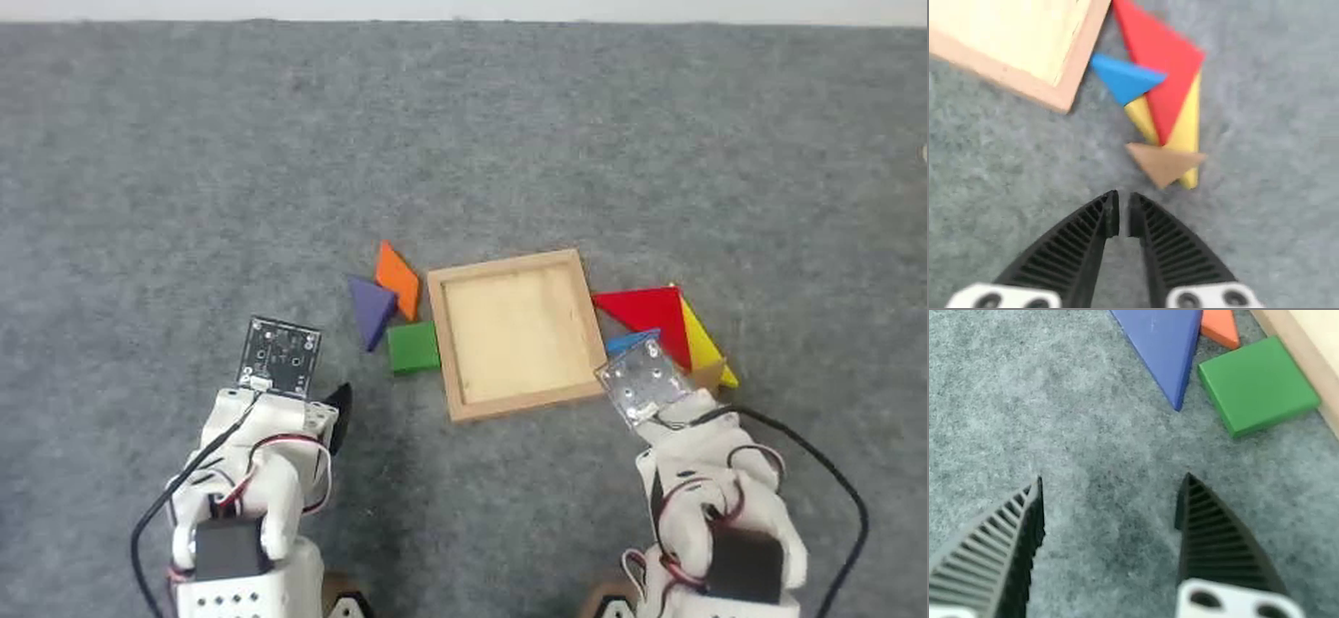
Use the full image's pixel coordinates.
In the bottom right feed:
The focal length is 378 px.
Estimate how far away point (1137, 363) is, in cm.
18.5
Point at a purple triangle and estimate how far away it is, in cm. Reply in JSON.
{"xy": [1164, 337], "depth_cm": 17.3}
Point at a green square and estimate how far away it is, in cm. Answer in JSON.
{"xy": [1257, 384], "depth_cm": 15.8}
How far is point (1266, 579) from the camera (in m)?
0.08
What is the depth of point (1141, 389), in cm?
17.9
